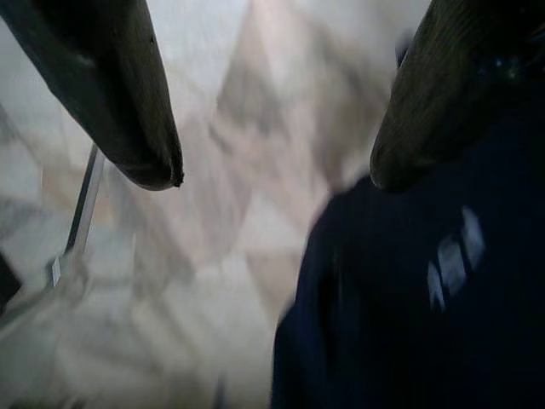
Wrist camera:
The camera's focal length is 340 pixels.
- The spot at column 273, row 106 is how far from the camera? Measure in centimetres. Round it.
- 68 cm
- I wonder if the spot at column 341, row 48 is further away from the camera than the spot at column 437, row 20. (yes/no)
- yes
- What is the depth value of the spot at column 428, row 111? Measure in centimetres. Round it.
- 7 cm
- Depth estimate for the spot at column 442, row 94, please. Measure in centimetres. Round it.
- 6 cm
